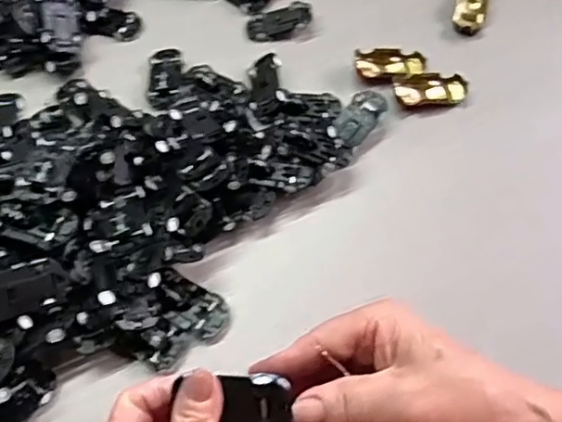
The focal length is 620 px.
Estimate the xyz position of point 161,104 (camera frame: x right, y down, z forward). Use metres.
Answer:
(-0.101, -0.093, 0.528)

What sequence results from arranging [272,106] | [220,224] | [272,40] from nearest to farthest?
[220,224] → [272,106] → [272,40]

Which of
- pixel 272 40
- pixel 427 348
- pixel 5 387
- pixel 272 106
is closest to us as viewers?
pixel 427 348

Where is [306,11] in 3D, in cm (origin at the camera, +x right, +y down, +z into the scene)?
(2.4, -18.7, 56.0)

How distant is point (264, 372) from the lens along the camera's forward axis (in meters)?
0.332

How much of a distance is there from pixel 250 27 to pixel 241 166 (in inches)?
7.09

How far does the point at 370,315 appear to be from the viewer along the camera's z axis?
327mm

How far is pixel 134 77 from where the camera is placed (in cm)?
54.8

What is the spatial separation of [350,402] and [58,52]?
1.330 feet

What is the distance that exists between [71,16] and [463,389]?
0.449 meters

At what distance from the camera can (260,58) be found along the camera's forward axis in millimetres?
541

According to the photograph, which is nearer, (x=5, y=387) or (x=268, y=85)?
(x=5, y=387)

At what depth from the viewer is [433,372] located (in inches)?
11.89

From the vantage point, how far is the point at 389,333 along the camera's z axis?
31.8cm

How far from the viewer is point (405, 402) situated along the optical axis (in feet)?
0.976

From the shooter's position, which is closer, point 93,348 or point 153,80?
point 93,348

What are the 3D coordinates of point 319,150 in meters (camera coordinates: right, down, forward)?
(0.030, -0.048, 0.475)

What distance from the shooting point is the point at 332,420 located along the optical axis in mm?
310

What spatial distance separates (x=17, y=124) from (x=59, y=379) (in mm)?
214

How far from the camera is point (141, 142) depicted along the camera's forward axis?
492 mm

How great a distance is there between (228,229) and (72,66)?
22.7cm

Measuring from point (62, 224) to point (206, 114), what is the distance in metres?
0.138

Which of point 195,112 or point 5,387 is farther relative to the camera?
point 195,112
